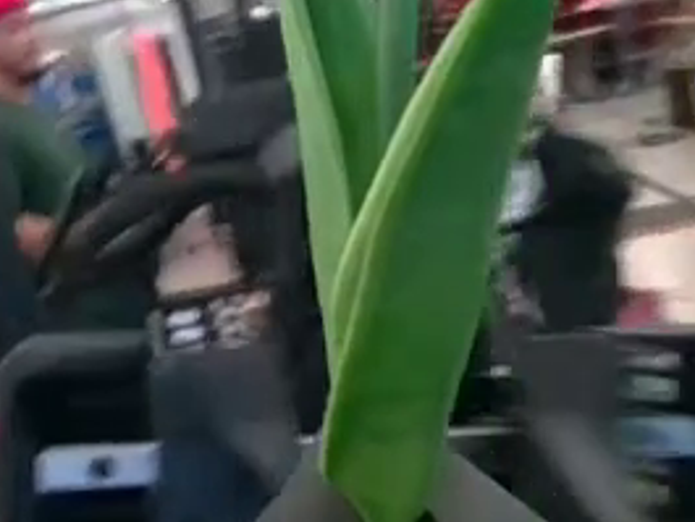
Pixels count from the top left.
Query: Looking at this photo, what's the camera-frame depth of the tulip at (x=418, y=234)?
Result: ~8.5 centimeters
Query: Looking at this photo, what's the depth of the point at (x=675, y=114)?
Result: ~557.2 centimeters
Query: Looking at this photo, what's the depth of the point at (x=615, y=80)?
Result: ~556.0 centimeters
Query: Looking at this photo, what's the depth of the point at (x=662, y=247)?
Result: ~418.5 centimeters
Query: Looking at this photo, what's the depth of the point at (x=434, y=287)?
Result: ~8.5 centimeters
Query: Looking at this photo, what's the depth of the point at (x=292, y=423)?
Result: ~18.3 centimeters
